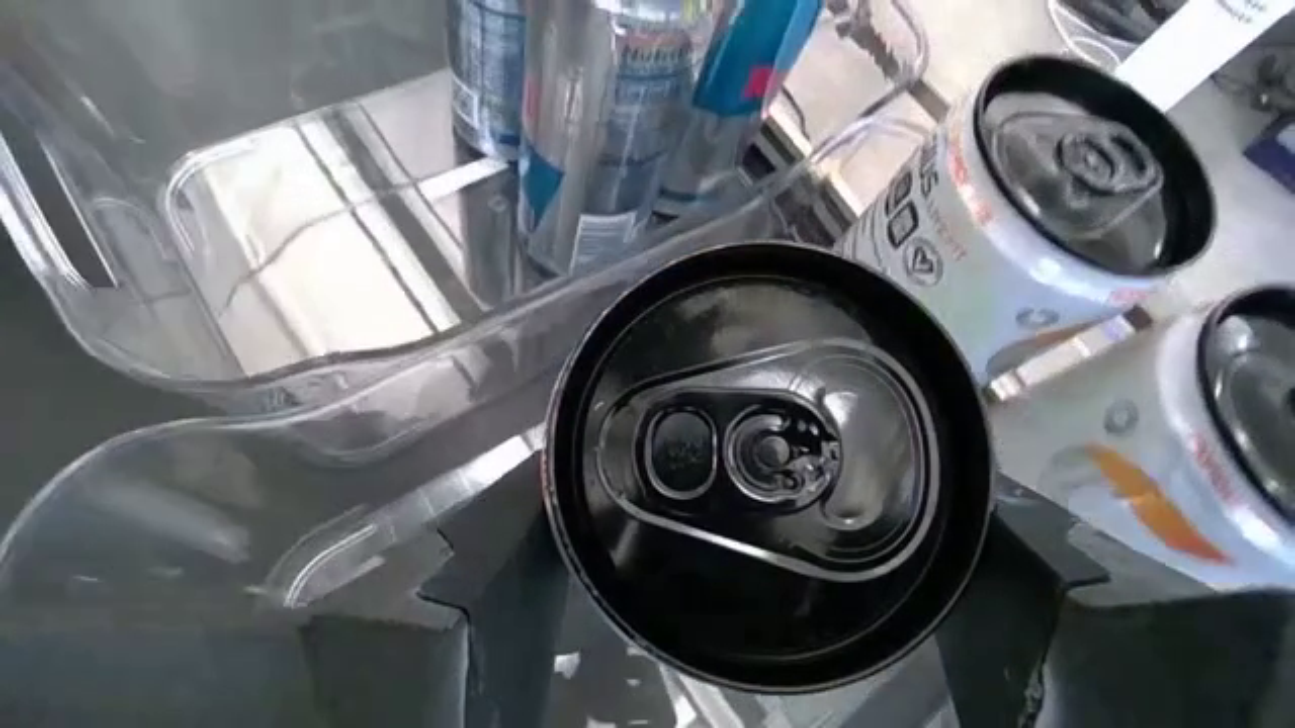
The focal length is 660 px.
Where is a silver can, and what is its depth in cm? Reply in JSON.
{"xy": [614, 51], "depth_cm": 16.9}
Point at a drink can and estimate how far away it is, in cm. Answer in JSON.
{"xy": [757, 47], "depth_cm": 21.5}
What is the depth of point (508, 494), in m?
0.086
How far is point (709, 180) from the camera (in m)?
0.276
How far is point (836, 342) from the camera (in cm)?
8.7
